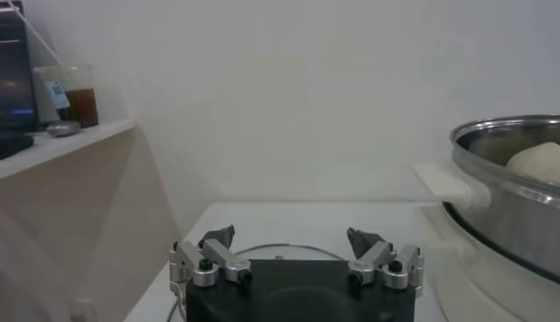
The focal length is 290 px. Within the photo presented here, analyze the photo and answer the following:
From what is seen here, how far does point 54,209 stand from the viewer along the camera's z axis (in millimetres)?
791

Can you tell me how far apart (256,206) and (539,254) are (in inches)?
19.78

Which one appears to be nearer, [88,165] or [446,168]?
[446,168]

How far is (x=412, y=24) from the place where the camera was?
0.524 m

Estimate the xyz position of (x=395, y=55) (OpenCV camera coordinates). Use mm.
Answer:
(216, -203, 546)

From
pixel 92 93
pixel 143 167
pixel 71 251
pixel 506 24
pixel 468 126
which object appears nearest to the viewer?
pixel 468 126

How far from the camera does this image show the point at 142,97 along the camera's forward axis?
653mm

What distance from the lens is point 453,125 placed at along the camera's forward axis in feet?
1.861

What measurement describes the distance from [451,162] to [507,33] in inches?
14.79

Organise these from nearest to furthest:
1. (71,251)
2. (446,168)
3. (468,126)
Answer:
(446,168) → (468,126) → (71,251)

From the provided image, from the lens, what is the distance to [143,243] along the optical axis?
78.0 centimetres

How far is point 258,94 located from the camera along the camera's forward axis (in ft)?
2.000

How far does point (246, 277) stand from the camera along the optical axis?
0.146 meters

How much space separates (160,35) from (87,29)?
0.565 feet

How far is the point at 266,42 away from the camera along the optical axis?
22.63 inches

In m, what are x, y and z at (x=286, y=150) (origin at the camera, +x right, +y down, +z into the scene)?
(0.011, -0.027, 0.637)

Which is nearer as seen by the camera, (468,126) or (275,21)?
(468,126)

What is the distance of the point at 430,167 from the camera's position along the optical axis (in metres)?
0.305

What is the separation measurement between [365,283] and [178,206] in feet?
2.162

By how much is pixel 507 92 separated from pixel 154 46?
0.708m

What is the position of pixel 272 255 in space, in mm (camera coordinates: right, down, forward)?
(-15, 154, 477)

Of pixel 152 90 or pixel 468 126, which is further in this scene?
pixel 152 90

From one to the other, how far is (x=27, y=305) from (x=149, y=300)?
85.6 centimetres
